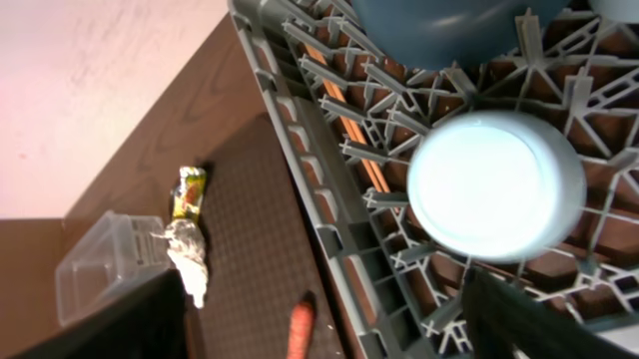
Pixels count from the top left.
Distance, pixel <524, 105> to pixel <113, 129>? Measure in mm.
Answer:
780
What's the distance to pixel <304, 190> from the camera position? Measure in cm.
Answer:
30.7
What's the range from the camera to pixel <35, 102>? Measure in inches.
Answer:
22.9
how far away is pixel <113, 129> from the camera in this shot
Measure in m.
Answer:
0.724
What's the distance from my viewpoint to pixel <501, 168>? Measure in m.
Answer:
0.212
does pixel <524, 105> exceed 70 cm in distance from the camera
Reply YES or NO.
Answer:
NO
